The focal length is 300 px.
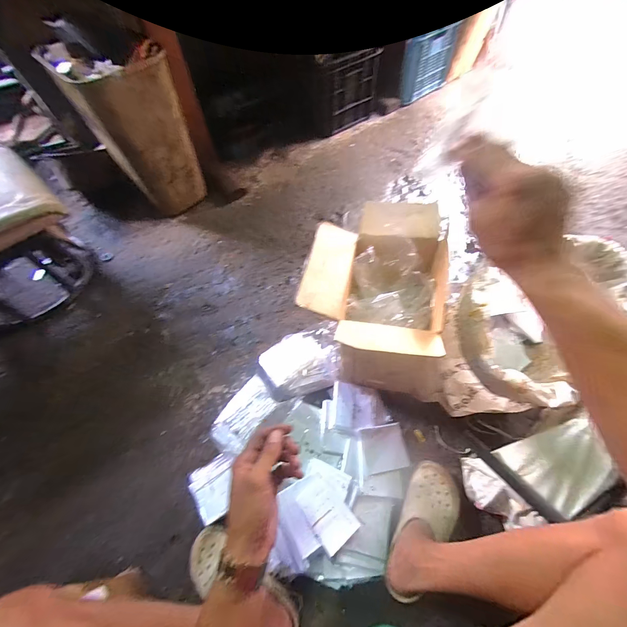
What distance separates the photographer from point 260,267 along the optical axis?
1.08 metres

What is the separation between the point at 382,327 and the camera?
55.0cm

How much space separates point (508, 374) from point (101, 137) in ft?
4.37

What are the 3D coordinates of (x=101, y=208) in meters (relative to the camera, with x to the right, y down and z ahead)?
(-0.847, -0.420, 1.190)

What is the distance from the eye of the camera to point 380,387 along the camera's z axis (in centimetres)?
81.3

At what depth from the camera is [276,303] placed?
100.2cm

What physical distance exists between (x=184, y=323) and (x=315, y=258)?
593 millimetres

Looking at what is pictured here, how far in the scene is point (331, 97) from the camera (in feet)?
4.24

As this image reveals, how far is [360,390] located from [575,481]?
443 millimetres

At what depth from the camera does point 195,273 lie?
3.529 feet

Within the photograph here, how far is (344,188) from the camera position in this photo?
1.28 meters

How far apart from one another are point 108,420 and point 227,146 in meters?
1.14

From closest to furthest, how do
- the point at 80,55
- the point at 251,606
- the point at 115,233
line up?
the point at 251,606
the point at 80,55
the point at 115,233

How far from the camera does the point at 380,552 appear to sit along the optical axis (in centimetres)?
62.3

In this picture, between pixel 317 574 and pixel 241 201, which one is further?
pixel 241 201

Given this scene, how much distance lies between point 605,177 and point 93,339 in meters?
2.05

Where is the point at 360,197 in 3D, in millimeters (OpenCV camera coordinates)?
(200, -490, 1253)

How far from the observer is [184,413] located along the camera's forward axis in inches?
32.00

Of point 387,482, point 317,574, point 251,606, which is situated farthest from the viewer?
point 387,482

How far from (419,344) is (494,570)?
1.137 ft

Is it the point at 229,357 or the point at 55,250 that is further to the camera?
the point at 55,250

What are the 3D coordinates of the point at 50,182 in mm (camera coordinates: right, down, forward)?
(-1047, -522, 1184)

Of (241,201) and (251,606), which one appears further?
(241,201)
